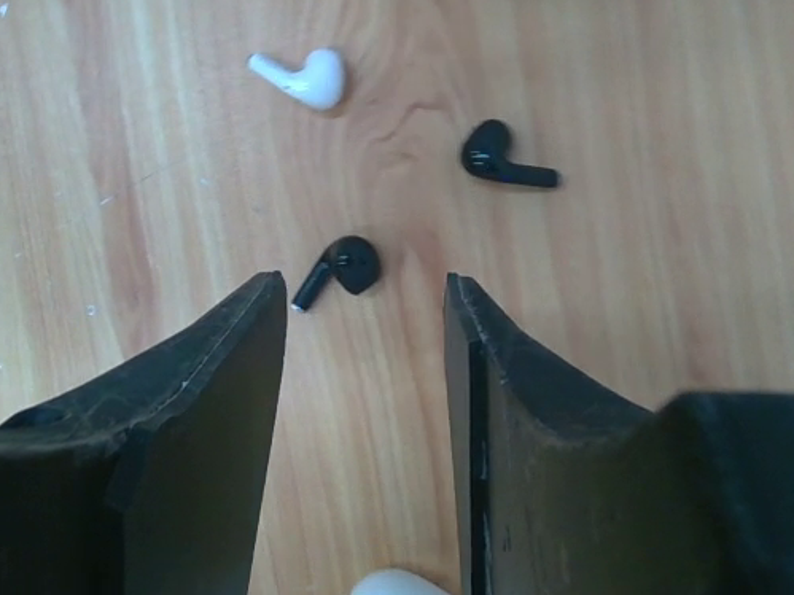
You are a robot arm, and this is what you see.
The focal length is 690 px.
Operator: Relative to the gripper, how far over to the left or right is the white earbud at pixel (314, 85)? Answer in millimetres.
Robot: left 15
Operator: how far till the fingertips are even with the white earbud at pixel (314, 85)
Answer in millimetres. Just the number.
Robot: 79
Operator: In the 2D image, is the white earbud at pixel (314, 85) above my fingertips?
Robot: yes
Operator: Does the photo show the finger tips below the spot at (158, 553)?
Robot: no
